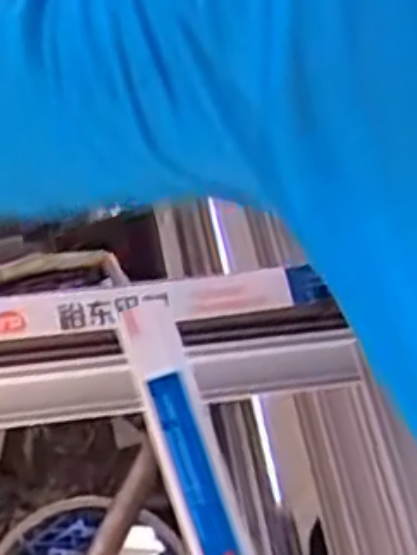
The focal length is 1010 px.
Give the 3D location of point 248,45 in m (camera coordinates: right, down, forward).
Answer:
(0.011, -0.063, 0.285)

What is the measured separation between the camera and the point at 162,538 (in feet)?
3.083

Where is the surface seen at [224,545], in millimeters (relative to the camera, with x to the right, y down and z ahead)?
(7, 121, 451)

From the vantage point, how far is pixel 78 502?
3.273 ft

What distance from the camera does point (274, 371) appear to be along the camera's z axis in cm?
59.5

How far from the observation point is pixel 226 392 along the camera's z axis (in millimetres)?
594

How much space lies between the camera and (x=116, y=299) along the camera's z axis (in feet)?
1.782

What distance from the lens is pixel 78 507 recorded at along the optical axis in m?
0.977

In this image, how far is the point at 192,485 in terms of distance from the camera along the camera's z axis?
0.459 metres

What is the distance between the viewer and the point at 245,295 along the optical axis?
561mm

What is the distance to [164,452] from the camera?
1.529 feet

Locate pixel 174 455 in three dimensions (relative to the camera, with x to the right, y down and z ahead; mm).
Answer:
(-16, 82, 463)
